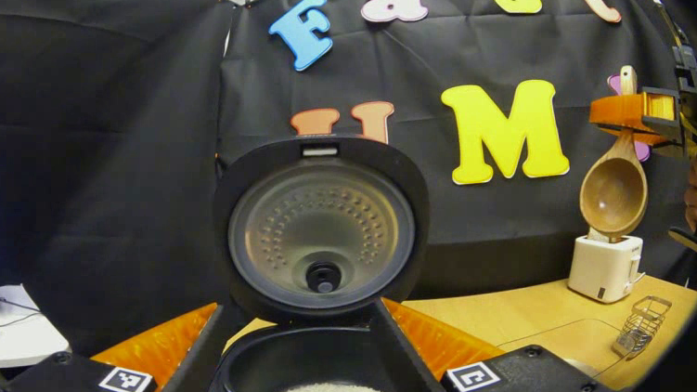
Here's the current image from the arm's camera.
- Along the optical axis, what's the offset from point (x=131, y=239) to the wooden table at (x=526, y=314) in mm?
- approx. -138 millimetres
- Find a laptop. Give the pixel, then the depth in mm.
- not visible
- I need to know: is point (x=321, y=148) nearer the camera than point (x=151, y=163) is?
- yes
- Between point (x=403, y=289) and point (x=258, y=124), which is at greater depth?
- point (x=258, y=124)
